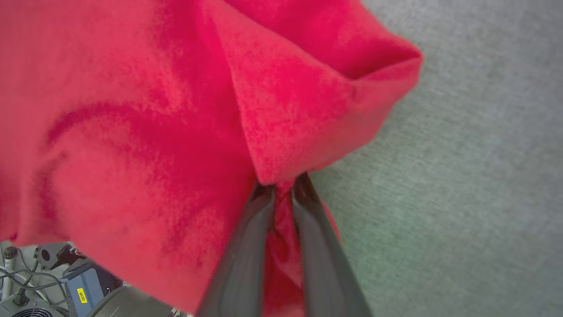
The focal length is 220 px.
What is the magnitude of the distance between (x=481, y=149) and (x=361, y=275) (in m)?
0.07

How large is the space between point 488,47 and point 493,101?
0.02m

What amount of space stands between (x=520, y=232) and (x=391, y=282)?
2.09 inches

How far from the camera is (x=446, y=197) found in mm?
79

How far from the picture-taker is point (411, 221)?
0.08 m

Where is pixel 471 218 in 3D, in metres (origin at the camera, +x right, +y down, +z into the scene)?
(0.073, 0.023, 0.080)

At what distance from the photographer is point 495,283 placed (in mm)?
85

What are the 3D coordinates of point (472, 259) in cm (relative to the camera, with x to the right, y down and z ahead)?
(7.8, 4.2, 8.4)

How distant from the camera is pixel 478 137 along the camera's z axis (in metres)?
0.07

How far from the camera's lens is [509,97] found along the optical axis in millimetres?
68

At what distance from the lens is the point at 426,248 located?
0.09 metres

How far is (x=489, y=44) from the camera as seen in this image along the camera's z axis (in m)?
0.07

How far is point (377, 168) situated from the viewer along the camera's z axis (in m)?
0.08

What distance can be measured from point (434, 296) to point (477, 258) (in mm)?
25

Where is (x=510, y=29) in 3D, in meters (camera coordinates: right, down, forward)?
(0.073, -0.041, 0.064)

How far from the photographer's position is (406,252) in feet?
0.29

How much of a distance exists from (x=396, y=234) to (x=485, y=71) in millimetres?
65
